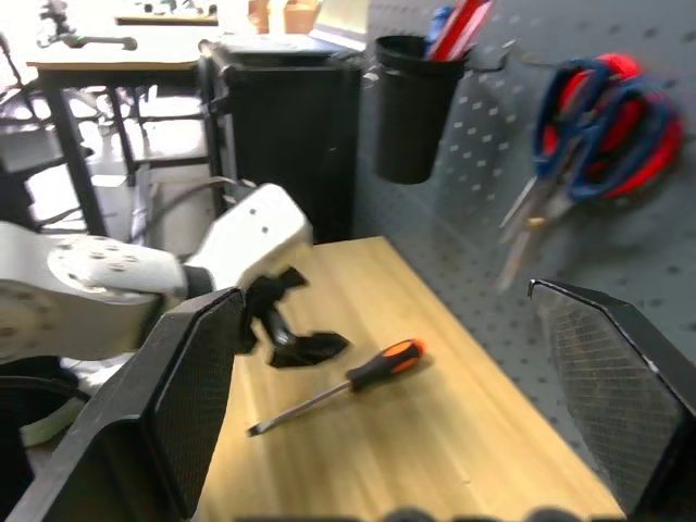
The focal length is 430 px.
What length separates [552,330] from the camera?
9.6 cm

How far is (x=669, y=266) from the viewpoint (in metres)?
0.25

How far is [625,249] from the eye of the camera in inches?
10.94

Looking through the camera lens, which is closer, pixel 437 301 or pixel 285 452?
pixel 285 452

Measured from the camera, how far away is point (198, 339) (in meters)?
0.08

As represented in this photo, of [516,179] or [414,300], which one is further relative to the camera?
[414,300]

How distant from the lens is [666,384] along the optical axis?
0.204 feet

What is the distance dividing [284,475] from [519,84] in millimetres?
357

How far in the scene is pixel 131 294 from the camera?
0.23 metres

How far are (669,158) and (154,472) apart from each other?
0.30 m

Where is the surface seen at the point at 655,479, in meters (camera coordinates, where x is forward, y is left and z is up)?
(0.064, -0.047, -0.033)

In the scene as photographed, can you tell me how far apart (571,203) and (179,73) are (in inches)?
42.37

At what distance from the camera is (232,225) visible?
0.29 metres

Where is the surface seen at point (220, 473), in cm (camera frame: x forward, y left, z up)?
(31.4, 9.1, -15.7)

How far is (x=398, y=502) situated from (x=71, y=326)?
0.793ft

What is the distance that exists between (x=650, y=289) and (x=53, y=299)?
1.113 feet

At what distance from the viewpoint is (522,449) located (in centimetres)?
34.2

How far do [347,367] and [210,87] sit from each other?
66.1 cm

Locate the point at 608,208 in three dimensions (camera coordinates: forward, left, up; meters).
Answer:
(0.286, -0.178, 0.036)

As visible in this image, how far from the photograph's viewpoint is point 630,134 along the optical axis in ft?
0.85

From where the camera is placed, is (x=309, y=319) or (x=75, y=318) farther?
(x=309, y=319)

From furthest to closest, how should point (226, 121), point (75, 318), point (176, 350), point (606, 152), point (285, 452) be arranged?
point (226, 121), point (285, 452), point (606, 152), point (75, 318), point (176, 350)

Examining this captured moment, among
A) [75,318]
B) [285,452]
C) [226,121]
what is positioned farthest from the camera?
[226,121]
